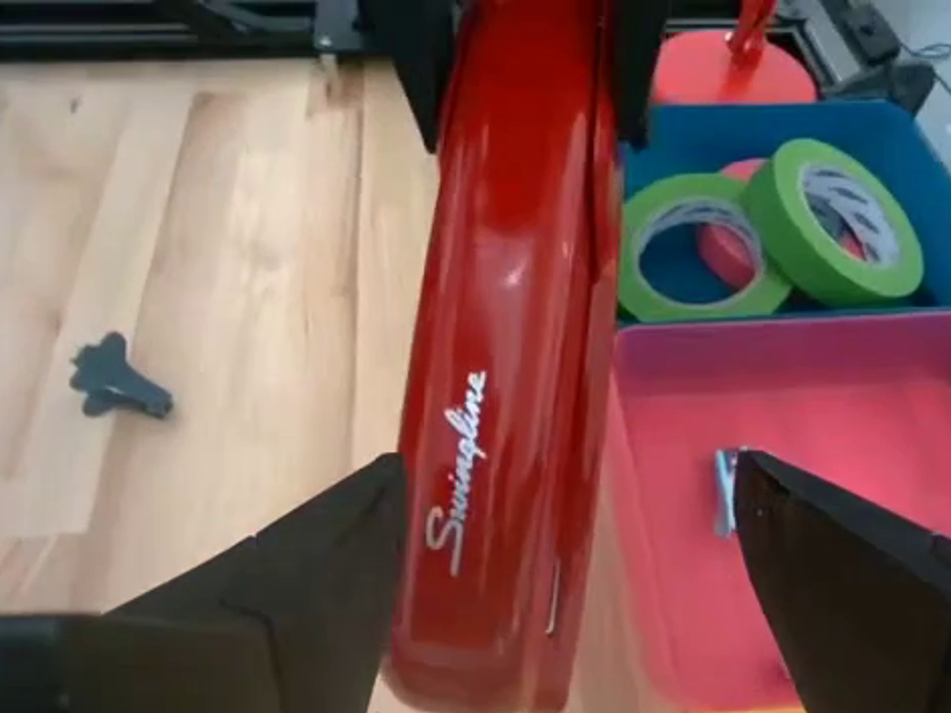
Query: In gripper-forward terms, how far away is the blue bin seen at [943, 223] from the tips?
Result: Along the tool axis, the blue bin seen at [943, 223] sits beyond the tool tip by 33.5 centimetres.
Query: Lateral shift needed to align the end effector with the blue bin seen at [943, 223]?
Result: The left/right gap between the gripper fingers and the blue bin seen at [943, 223] measures 26.8 centimetres right.
